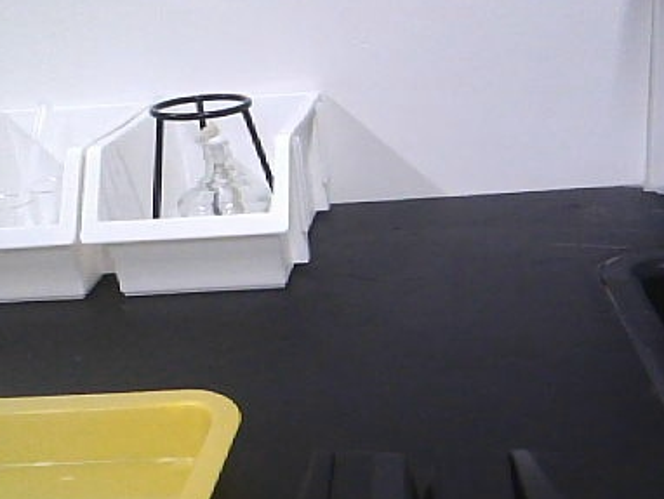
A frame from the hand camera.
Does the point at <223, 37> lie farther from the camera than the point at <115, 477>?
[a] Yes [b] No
a
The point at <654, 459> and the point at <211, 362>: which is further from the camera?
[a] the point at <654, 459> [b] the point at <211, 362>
b
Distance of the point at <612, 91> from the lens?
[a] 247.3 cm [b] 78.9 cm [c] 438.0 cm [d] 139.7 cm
b
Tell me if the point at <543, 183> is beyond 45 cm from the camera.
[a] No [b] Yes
b
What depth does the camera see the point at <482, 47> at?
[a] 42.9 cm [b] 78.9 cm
b
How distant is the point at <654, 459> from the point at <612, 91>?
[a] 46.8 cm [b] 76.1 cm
a
